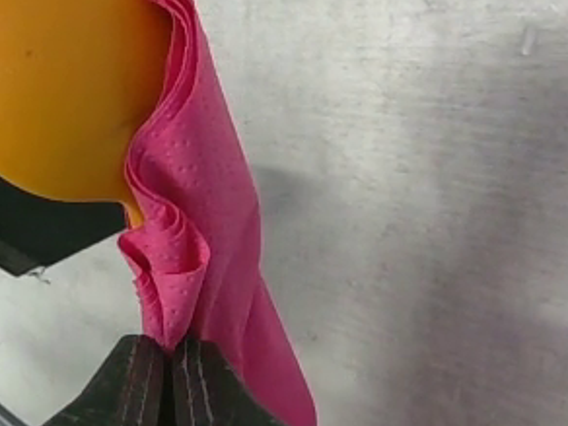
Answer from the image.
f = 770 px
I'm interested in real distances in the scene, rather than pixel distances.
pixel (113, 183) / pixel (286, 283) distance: 13 cm
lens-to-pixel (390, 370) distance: 23 cm
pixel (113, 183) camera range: 13 cm
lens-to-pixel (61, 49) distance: 12 cm
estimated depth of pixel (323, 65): 23 cm
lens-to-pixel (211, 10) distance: 26 cm
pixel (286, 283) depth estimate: 26 cm
